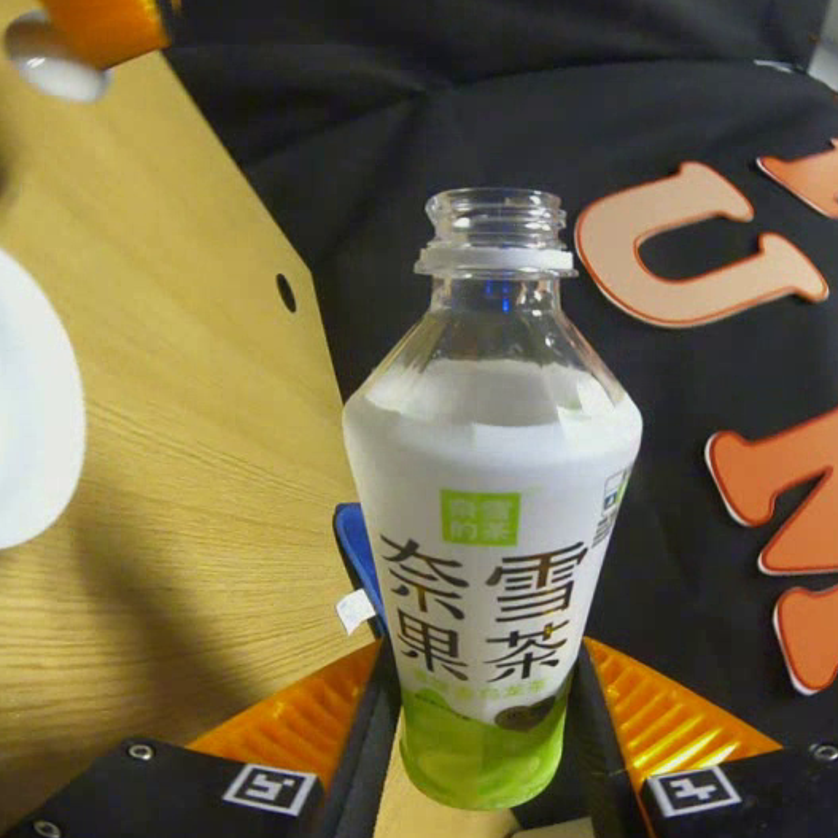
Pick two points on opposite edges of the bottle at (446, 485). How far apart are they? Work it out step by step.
Actual span ≈ 4.8 cm
Edges: (350, 460), (610, 528)
Span in pixels = √((610 - 350)² + (528 - 460)²) = 269 px
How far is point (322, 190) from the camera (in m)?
0.64
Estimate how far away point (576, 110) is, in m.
0.61
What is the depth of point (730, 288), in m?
0.54
